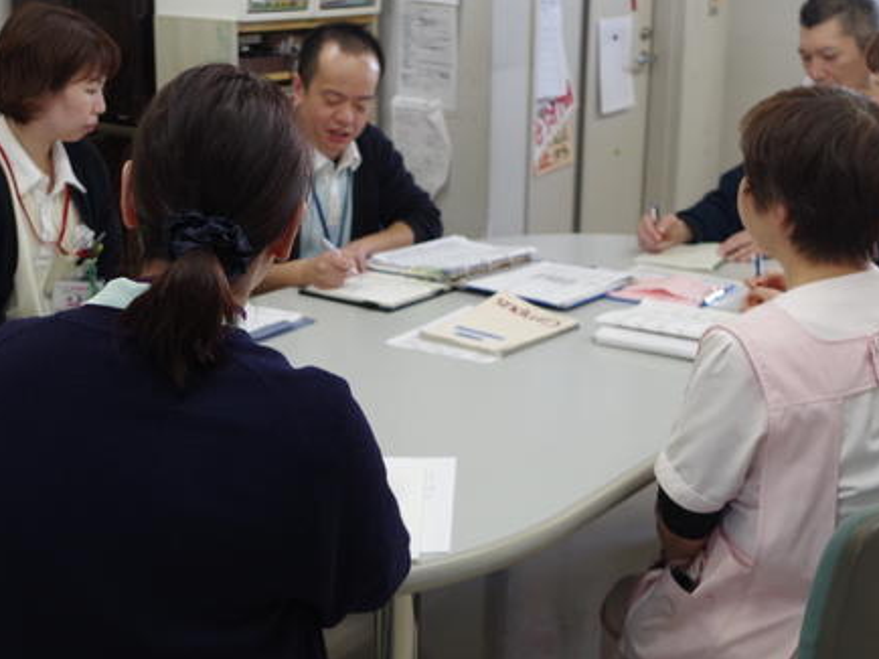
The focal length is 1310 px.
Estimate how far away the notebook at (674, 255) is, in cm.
288.8
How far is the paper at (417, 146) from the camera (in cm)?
389.7
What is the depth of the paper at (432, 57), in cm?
384.8
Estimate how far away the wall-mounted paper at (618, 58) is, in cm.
432.6
